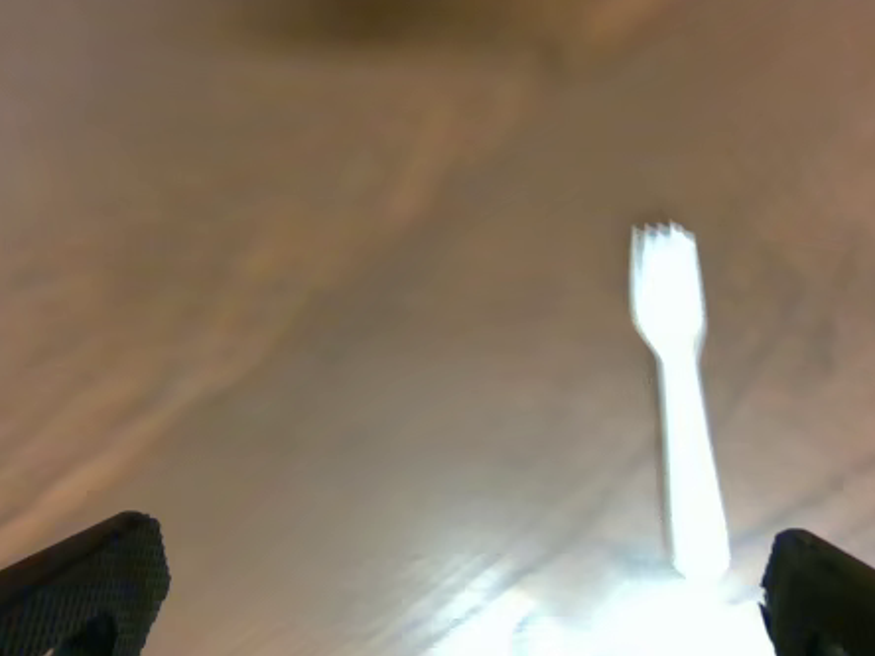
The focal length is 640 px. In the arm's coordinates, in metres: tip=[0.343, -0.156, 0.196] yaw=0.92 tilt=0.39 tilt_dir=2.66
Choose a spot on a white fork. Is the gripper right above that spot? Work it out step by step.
White fork: pixel (682, 408)
Where the gripper would land: (492, 392)
Gap right in the image ≈ 0.088 m
Gap up in the image ≈ -0.006 m
Image right, in the arm's axes = (cos(yaw), sin(yaw)) = (cos(0.92), sin(0.92)) = (0.606, 0.796)
Image up, in the arm's axes = (-sin(yaw), cos(yaw)) = (-0.796, 0.606)
Move = gap right * image right + gap up * image up = 0.088 * (0.606, 0.796) + (-0.006) * (-0.796, 0.606) = (0.058, 0.066) m
Goal = tip + move = (0.343, -0.156) + (0.058, 0.066) = (0.401, -0.090) m
Length of the move = sqrt(0.058^2 + 0.066^2) = 0.088 m
Lined up (within 0.02 m)? 0.088 >= 0.02, so no
